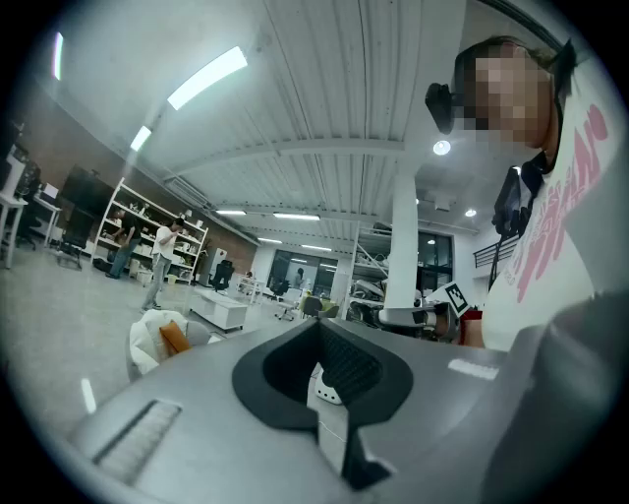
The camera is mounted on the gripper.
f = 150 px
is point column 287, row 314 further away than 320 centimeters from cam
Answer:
Yes
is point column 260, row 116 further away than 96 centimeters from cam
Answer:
Yes
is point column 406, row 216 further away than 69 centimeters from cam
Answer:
Yes
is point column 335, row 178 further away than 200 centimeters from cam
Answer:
Yes
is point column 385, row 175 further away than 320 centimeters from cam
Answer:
No
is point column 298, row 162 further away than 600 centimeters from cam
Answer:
No
